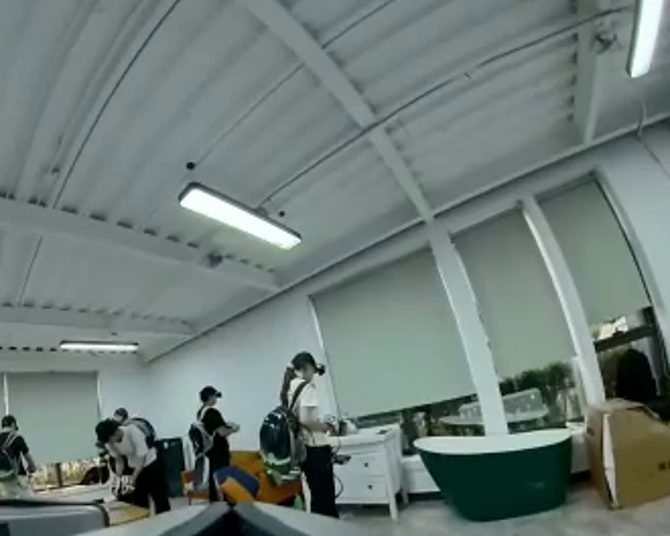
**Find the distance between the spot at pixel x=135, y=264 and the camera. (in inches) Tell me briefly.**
The spot at pixel x=135, y=264 is at a depth of 99.2 inches.

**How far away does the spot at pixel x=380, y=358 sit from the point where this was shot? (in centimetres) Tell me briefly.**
The spot at pixel x=380, y=358 is at a depth of 321.3 centimetres.

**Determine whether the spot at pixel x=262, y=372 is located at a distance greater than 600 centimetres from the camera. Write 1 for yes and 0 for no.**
0

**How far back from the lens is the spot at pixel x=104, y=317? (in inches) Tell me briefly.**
The z-distance from the camera to the spot at pixel x=104, y=317 is 118.5 inches.

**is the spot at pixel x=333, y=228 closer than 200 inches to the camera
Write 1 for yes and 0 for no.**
1

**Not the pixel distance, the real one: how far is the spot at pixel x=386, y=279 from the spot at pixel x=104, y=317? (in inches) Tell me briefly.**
Going straight from the spot at pixel x=386, y=279 to the spot at pixel x=104, y=317 covers 132.2 inches.

